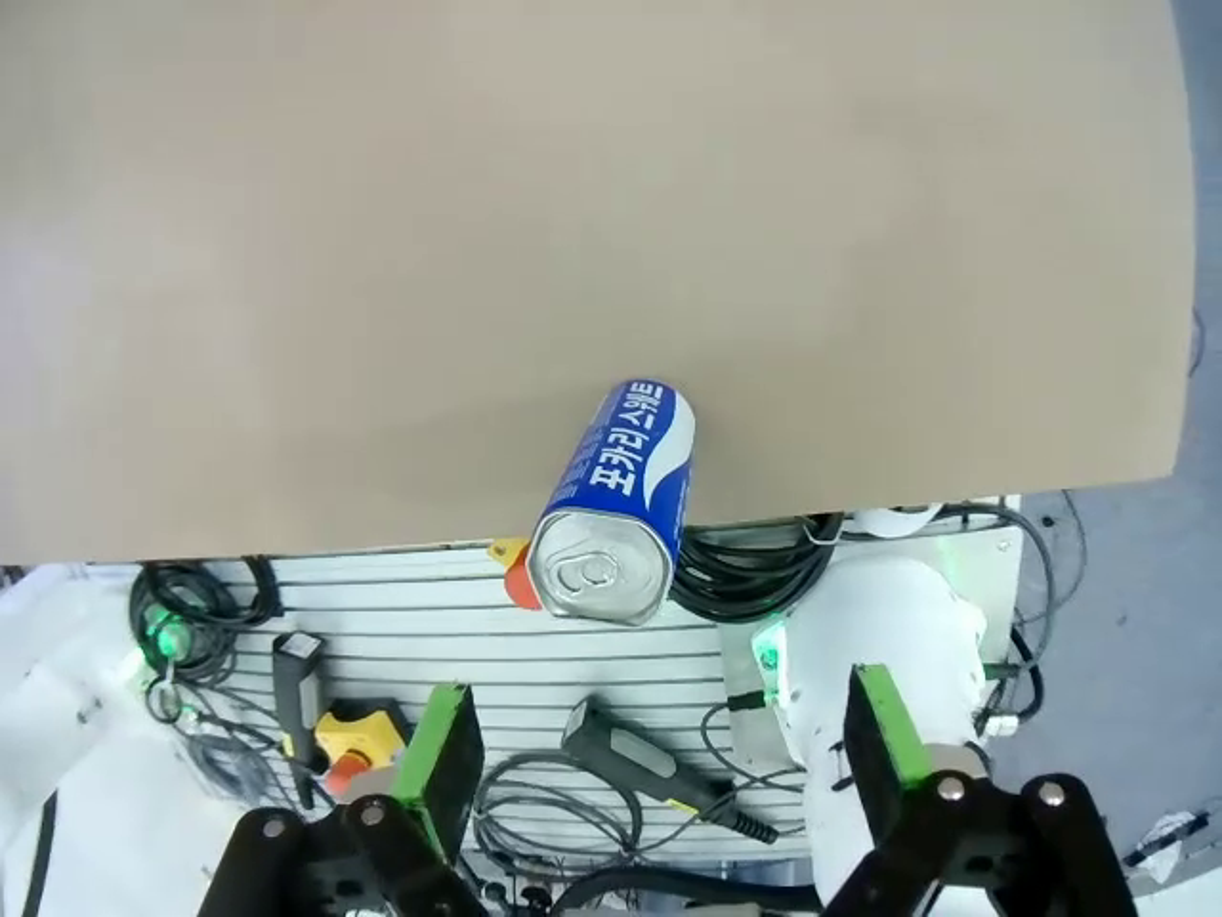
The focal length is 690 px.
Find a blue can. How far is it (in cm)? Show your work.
Position in the image: (617, 501)
Opposite edges: (556, 490), (685, 509)
Size in pixels = √((685 - 556)² + (509 - 490)²) = 130 px
True size ≈ 4.6 cm
Depth = focal length × true size / size in pixels = 690 × 4.6 / 130 = 24.4 cm
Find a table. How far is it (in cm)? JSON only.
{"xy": [573, 228], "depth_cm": 29.2}
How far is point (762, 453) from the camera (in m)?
0.33
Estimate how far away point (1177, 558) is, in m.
1.15
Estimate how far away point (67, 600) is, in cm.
64.3
